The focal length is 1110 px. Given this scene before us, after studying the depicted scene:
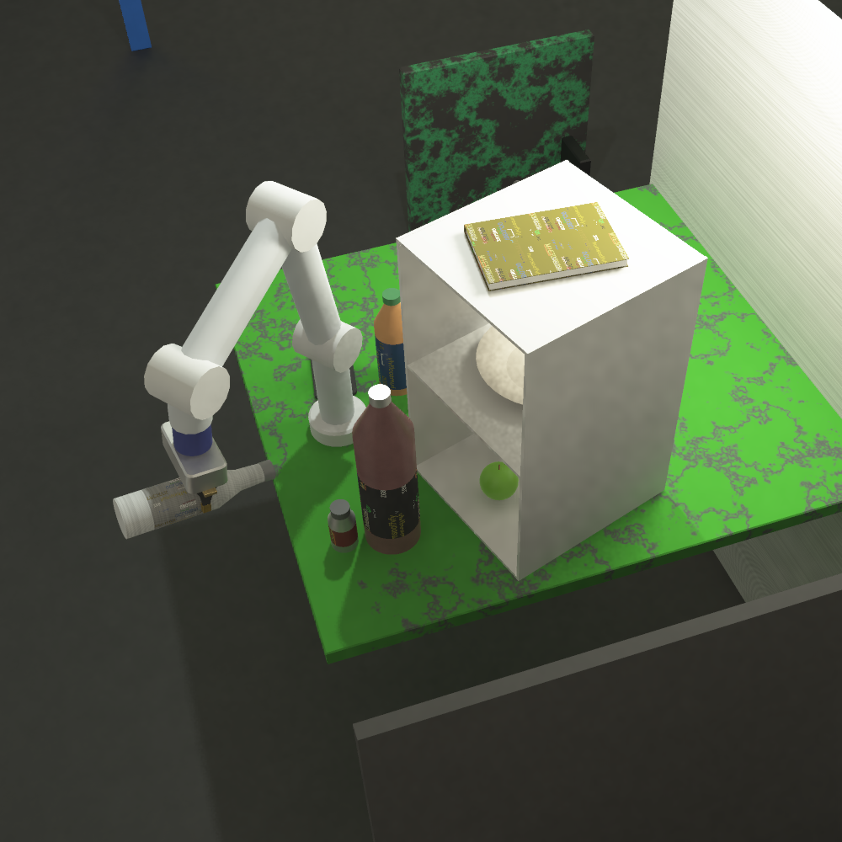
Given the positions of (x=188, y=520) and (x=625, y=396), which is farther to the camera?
(x=188, y=520)

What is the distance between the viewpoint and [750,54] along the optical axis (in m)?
1.851

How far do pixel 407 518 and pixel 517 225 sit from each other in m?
0.468

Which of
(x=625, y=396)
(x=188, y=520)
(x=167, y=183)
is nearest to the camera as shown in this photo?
(x=625, y=396)

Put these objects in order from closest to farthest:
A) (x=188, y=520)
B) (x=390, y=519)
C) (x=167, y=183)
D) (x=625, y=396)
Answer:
(x=625, y=396) → (x=390, y=519) → (x=188, y=520) → (x=167, y=183)

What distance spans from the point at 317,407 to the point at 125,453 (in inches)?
42.13

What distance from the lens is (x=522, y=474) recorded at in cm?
148.8

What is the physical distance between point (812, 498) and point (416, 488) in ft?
2.077

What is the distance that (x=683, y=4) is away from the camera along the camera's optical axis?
202.5 cm

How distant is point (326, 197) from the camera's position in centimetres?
349.2

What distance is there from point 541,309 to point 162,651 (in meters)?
1.385

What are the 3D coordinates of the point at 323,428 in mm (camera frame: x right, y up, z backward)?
(-161, -13, -1848)

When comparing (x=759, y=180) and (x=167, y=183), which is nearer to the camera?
(x=759, y=180)

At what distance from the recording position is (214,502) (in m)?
1.603

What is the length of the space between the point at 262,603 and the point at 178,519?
35.83 inches

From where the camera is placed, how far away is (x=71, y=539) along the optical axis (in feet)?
8.556

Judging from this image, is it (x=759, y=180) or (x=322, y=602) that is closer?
(x=322, y=602)

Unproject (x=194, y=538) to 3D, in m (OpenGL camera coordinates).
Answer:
(-0.529, -0.274, -2.595)

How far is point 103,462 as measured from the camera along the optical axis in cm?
276.8

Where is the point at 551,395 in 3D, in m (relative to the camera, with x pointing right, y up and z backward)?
(0.166, 0.033, -1.411)

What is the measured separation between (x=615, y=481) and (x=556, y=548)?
135mm

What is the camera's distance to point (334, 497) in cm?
179.2

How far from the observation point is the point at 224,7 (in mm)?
4386
